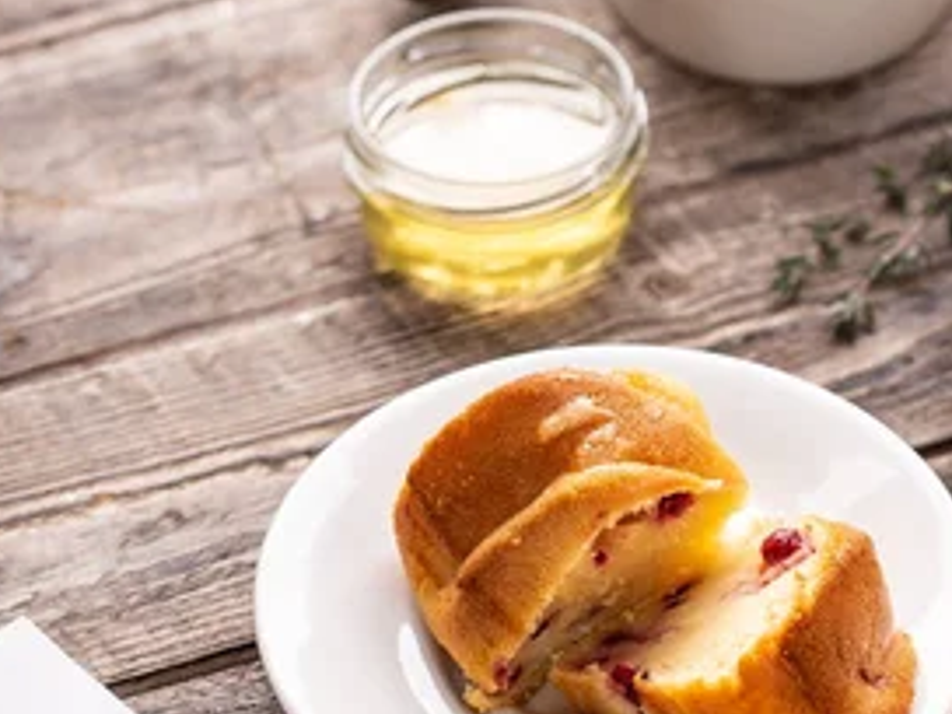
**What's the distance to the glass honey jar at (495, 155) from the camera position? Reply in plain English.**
Measured from the camera, the glass honey jar at (495, 155) is 974 mm away.

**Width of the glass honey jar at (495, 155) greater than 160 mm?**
no

